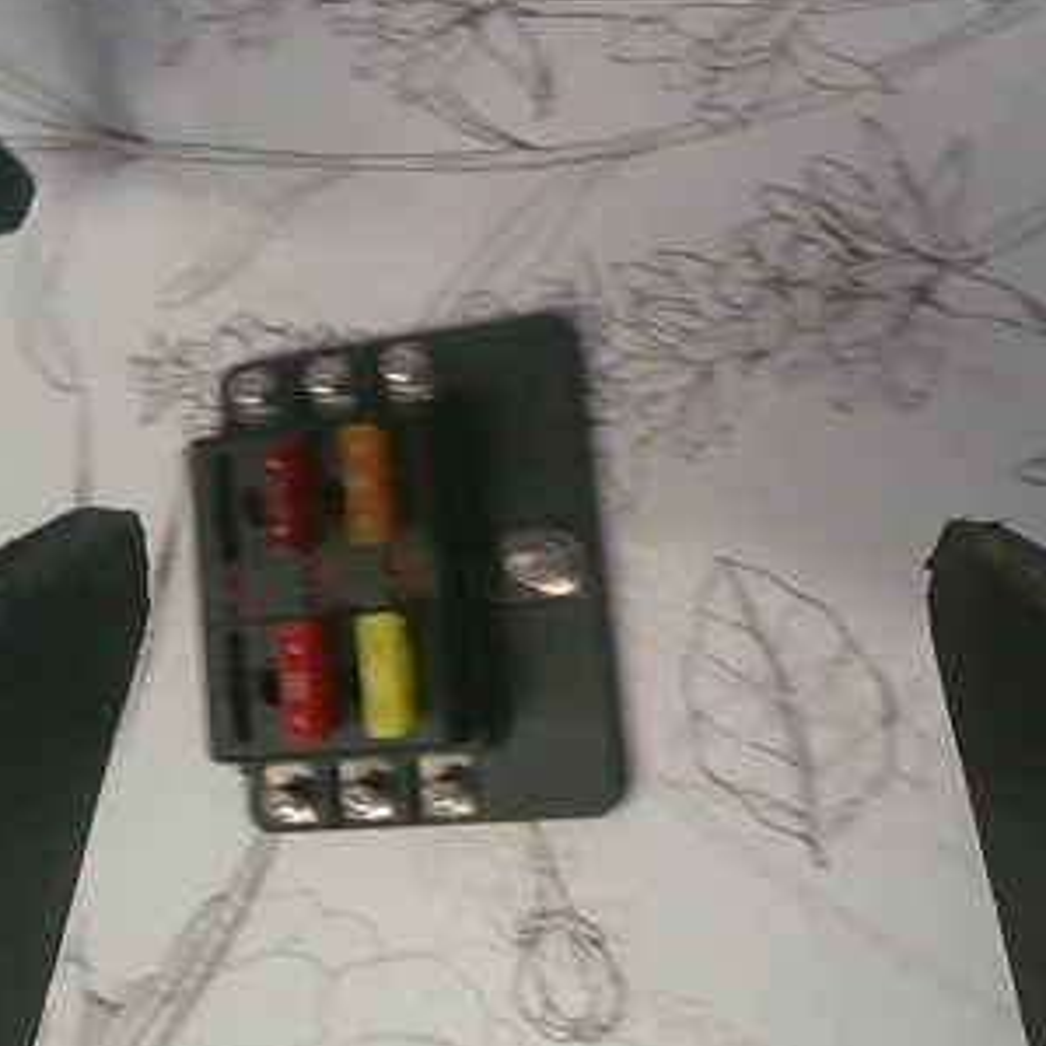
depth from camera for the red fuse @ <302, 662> From the lens, the red fuse @ <302, 662> is about 22.2 centimeters away.
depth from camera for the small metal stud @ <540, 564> From the lens, the small metal stud @ <540, 564> is about 23.6 centimeters away.
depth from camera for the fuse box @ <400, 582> From the lens, the fuse box @ <400, 582> is about 22.6 centimeters away.
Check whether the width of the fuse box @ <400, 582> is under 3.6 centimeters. no
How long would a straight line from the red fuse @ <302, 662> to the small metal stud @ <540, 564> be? From the red fuse @ <302, 662> to the small metal stud @ <540, 564> it is 4.3 centimeters.
